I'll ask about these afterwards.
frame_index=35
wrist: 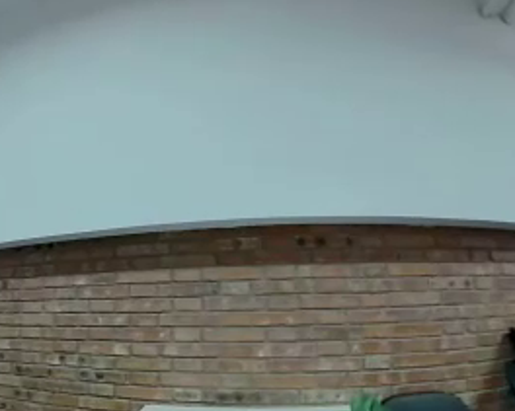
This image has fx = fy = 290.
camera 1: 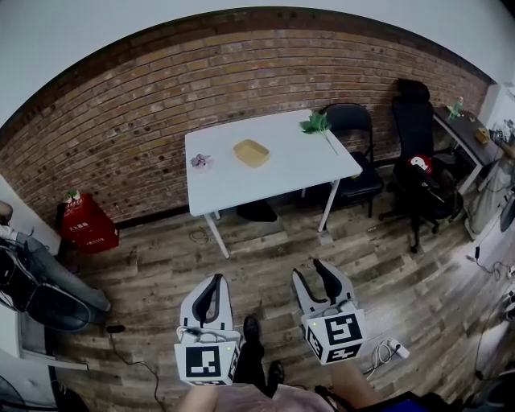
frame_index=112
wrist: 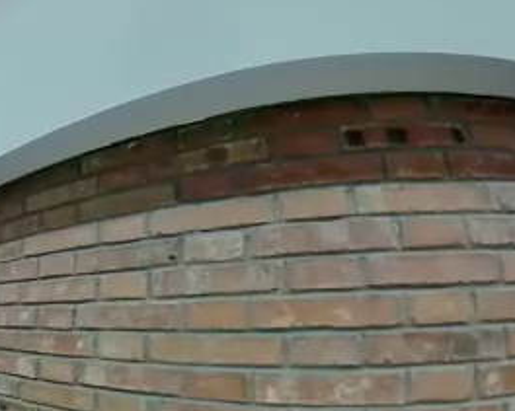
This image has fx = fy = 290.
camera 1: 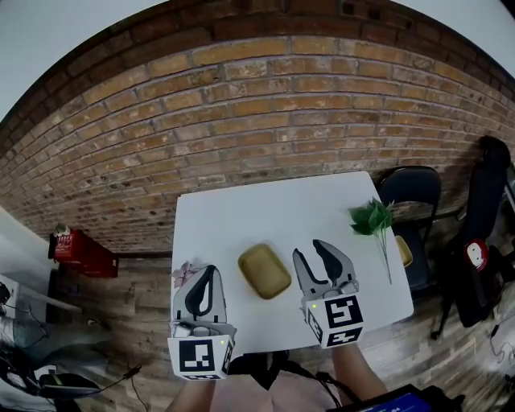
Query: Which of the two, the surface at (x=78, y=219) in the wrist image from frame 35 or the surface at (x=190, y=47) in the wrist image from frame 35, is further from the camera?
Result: The surface at (x=190, y=47) in the wrist image from frame 35, it's more distant.
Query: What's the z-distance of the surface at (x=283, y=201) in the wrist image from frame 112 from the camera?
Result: 51.1cm, roughly.
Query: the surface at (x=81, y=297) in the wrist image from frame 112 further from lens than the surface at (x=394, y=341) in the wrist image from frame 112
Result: Yes.
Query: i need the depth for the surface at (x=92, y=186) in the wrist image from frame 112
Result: Looks like 57.7cm.
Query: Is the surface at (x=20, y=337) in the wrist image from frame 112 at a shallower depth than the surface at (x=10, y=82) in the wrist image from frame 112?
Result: Yes.
